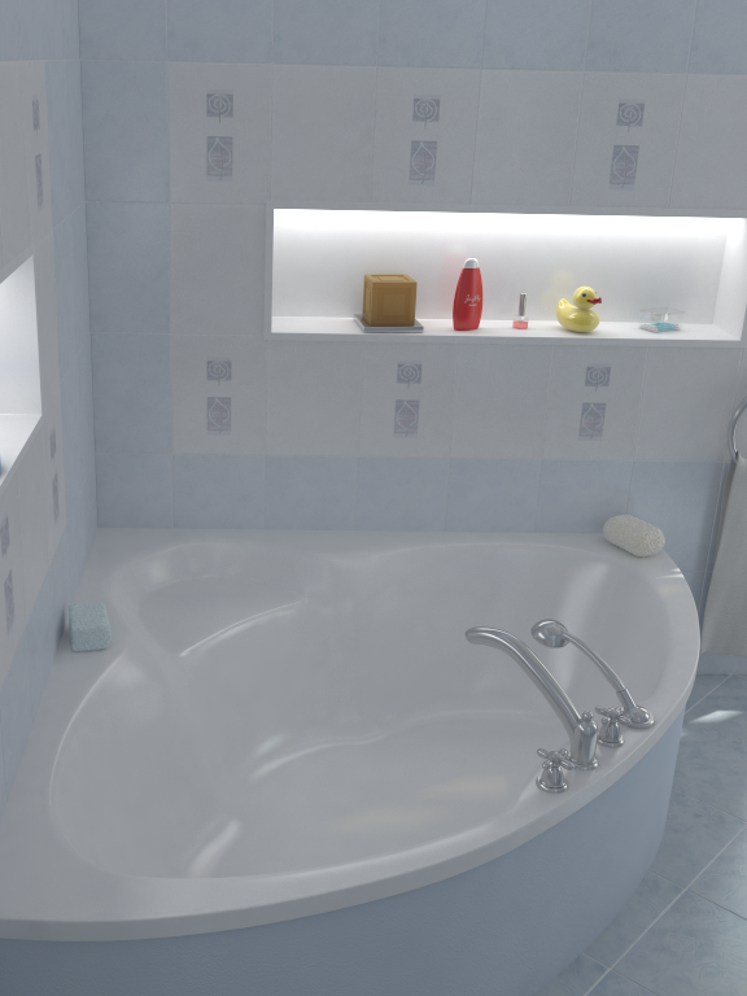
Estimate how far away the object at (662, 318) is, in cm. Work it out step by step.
Opposite edges: (640, 319), (682, 319)
True size ≈ 11.3 cm
Apparent size = 682 − 640 = 42 px
Focal length ≈ 1150 px
Depth = focal length × true size ÷ apparent size = 1150 × 11.3 ÷ 42 = 309.4 cm
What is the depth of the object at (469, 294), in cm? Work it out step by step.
Opposite edges: (471, 257), (464, 331)
True size ≈ 19.6 cm
Apparent size = √((471 − 464)² + (331 − 257)²) = 74 px
Depth = focal length × true size ÷ apparent size = 1150 × 19.6 ÷ 74 = 304.6 cm
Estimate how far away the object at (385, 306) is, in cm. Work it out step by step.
Opposite edges: (357, 323), (419, 324)
True size ≈ 16.8 cm
Apparent size = √((419 − 357)² + (324 − 323)²) = 62 px
Depth = focal length × true size ÷ apparent size = 1150 × 16.8 ÷ 62 = 311.6 cm
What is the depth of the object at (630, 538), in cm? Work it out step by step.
Opposite edges: (606, 520), (662, 550)
True size ≈ 17.0 cm
Apparent size = √((662 − 606)² + (550 − 520)²) = 64 px
Depth = focal length × true size ÷ apparent size = 1150 × 17.0 ÷ 64 = 305.5 cm
